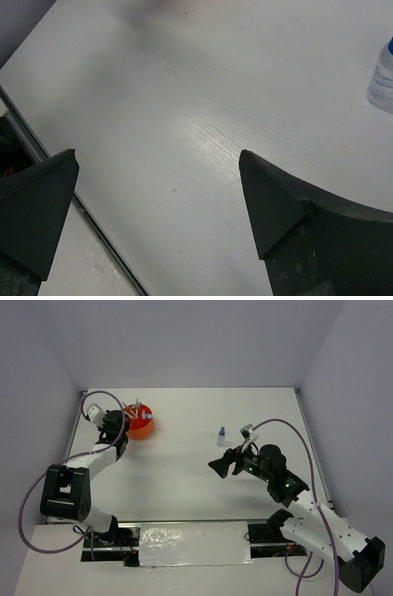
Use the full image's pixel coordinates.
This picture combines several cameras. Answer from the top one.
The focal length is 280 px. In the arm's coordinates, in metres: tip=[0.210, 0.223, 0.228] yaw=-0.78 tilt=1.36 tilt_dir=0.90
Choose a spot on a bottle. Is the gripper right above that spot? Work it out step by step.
Bottle: pixel (382, 79)
Going straight down, the gripper lands at: (247, 213)
Error right in the picture ≈ 0.148 m
Error up in the picture ≈ 0.101 m
Picture right, in the arm's axes = (cos(yaw), sin(yaw)) = (cos(-0.78), sin(-0.78)) = (0.711, -0.703)
Picture up, in the arm's axes = (-sin(yaw), cos(yaw)) = (0.703, 0.711)
Move = error right × picture right + error up × picture up = 0.148 × (0.711, -0.703) + 0.101 × (0.703, 0.711) = (0.176, -0.032) m
Goal = tip + move = (0.210, 0.223) + (0.176, -0.032) = (0.386, 0.191) m
Length of the move = √(0.176² + (-0.032)²) = 0.179 m
Lined up (within 0.02 m)? 0.179 ≥ 0.02, so no
